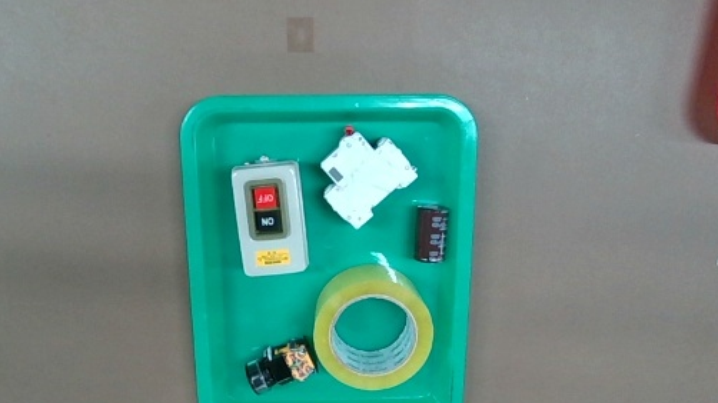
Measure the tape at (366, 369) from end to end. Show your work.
True size ≈ 11.7 cm
Edges: (373, 265), (373, 389)
Apparent size = 389 − 265 = 124 px
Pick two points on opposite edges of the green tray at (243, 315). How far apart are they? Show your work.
True size ≈ 26.1 cm
Edges: (189, 264), (469, 264)
Apparent size = 469 − 189 = 280 px
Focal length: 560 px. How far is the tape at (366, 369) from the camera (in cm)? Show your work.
Depth = focal length × true size ÷ apparent size = 560 × 11.7 ÷ 124 = 52.8 cm
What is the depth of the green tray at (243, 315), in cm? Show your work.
Depth = focal length × true size ÷ apparent size = 560 × 26.1 ÷ 280 = 52.2 cm
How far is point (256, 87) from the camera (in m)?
0.50
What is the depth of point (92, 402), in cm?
57.9
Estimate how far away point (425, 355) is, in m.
0.52
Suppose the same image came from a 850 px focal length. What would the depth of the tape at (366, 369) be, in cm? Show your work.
Depth = focal length × true size ÷ apparent size = 850 × 11.7 ÷ 124 = 80.2 cm
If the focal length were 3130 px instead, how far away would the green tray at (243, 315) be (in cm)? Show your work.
Depth = focal length × true size ÷ apparent size = 3130 × 26.1 ÷ 280 = 291.8 cm
